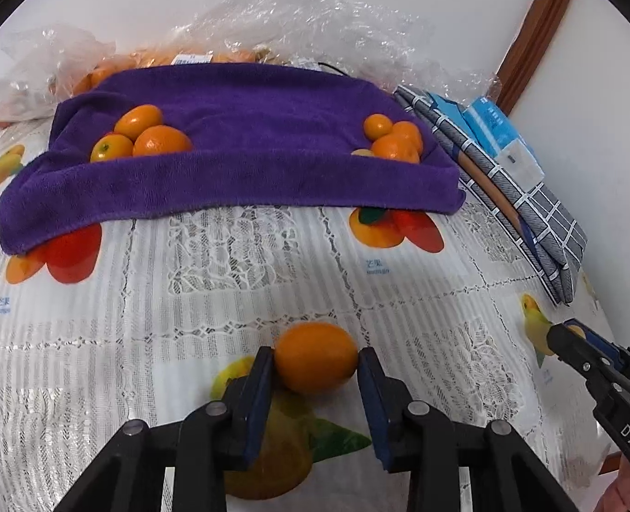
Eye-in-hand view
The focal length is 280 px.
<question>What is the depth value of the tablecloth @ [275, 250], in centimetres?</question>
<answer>16.5</answer>
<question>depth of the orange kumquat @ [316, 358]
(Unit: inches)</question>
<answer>4.1</answer>
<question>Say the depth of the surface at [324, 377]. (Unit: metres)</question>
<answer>0.104</answer>
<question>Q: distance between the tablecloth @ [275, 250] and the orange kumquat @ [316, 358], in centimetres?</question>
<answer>7.8</answer>
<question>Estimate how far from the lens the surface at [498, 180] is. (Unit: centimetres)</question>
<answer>25.0</answer>
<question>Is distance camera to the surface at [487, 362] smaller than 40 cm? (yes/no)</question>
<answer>Yes</answer>
